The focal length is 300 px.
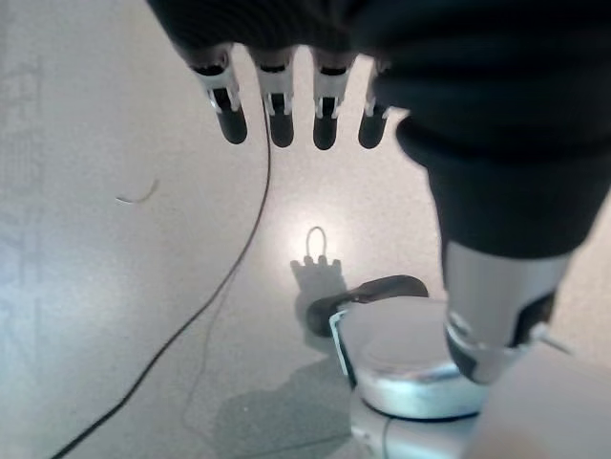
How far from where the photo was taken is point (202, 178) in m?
0.530

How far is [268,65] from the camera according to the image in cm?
13.3

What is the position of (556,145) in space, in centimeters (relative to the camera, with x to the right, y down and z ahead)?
(4.4, -1.8, 5.4)

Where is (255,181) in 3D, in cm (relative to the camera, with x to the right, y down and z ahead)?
(-10.0, -11.6, 52.7)

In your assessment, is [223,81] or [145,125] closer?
[223,81]

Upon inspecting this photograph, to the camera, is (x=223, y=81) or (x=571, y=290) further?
(x=571, y=290)

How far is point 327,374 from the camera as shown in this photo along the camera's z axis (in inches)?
18.19

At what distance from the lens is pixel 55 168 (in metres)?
0.544

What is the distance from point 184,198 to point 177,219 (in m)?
0.039

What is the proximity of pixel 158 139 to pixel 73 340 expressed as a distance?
0.371 m

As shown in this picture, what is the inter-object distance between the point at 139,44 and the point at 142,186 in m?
0.303

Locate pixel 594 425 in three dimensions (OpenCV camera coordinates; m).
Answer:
(0.134, 0.084, 0.139)

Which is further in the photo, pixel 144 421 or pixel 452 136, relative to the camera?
pixel 144 421

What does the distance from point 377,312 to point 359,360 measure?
0.074 meters

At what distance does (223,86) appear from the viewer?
0.131 m

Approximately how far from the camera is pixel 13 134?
56.5 cm

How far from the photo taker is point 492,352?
0.092 metres

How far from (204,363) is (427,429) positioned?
375 millimetres

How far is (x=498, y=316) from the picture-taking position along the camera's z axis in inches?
3.23

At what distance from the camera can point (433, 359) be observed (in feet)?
0.658

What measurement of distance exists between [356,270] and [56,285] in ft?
1.653

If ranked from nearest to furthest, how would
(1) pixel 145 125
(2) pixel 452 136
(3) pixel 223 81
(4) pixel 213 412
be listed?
(2) pixel 452 136, (3) pixel 223 81, (4) pixel 213 412, (1) pixel 145 125

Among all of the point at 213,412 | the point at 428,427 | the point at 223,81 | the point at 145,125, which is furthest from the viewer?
the point at 145,125
